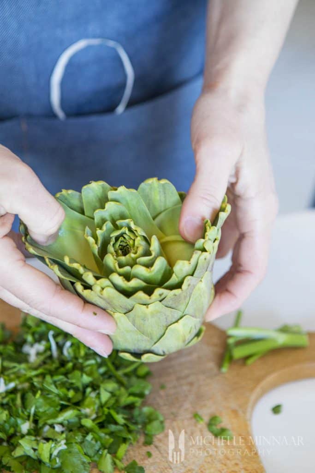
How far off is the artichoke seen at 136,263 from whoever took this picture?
Its depth is about 43.8 cm.
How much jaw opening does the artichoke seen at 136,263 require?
I'd estimate 11.5 cm.
